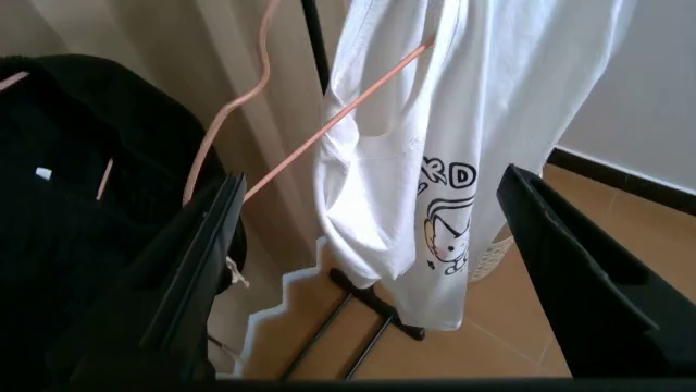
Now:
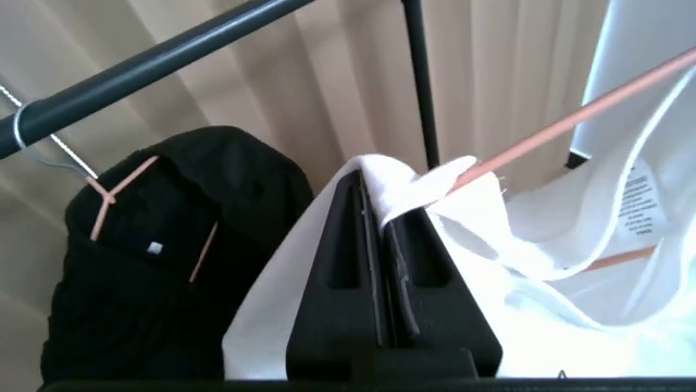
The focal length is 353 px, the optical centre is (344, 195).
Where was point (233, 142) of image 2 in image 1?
[117, 77]
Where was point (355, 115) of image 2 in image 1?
[246, 64]
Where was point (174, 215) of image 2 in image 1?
[57, 144]
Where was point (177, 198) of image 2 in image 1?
[59, 127]
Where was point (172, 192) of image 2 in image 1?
[51, 119]
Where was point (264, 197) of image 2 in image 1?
[162, 134]
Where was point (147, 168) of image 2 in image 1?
[13, 87]
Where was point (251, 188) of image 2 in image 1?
[146, 123]
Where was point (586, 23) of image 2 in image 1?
out of view
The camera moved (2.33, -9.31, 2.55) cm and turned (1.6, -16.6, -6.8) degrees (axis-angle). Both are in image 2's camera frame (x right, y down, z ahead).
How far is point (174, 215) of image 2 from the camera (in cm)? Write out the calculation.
Same point in image 1: (57, 144)
Lens distortion: small
Without the rotation = (57, 144) rotated by (-1.6, 16.6, 6.8) degrees = (204, 139)
Shift in y = 139 − 215 = -76 px
Pixels from centre = 139 − 195 = -56 px
Depth = (focal length × move down − pixels from centre × move ahead) ÷ shift = (353 × (-9.31) − (-56) × 2.55) ÷ (-76) = (-3286.43 − (-142.8)) ÷ (-76) = -3143.63 ÷ (-76) = 41.4 cm
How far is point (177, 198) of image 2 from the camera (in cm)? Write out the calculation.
Same point in image 1: (59, 127)
Lens distortion: small
Without the rotation = (59, 127) rotated by (-1.6, 16.6, 6.8) degrees = (207, 125)
Shift in y = 125 − 198 = -73 px
Pixels from centre = 125 − 195 = -70 px
Depth = (focal length × move down − pixels from centre × move ahead) ÷ shift = (353 × (-9.31) − (-70) × 2.55) ÷ (-73) = (-3286.43 − (-178.5)) ÷ (-73) = -3107.93 ÷ (-73) = 42.6 cm
